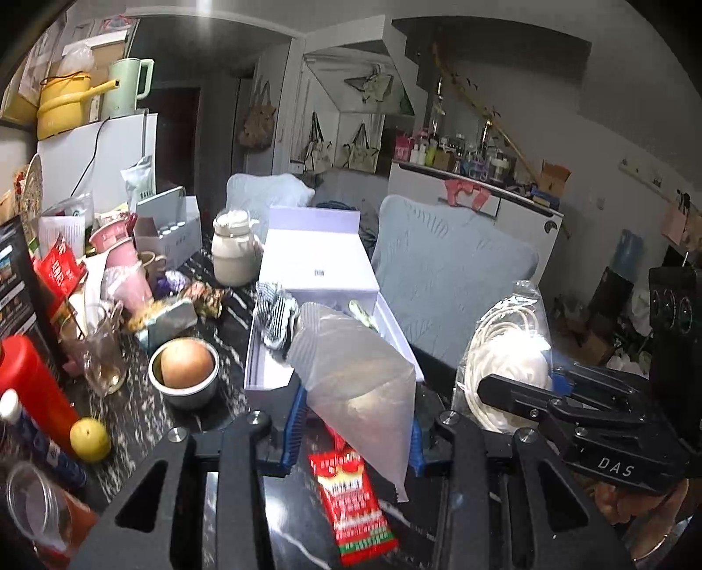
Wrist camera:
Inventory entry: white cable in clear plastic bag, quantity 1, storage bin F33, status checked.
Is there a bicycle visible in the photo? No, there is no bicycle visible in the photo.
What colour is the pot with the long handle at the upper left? The pot is yellow.
Estimate the distance from the camera to the striped cloth seen at <277, 316>. about 37.7cm
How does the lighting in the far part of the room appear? The far part of the room appears rather dim.
Is the camera more than 100cm away from the open lavender box seen at <316, 263>? no
Say the depth of the red snack packet seen at <356, 496>. about 22.5cm
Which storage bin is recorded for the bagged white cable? Storage bin F33
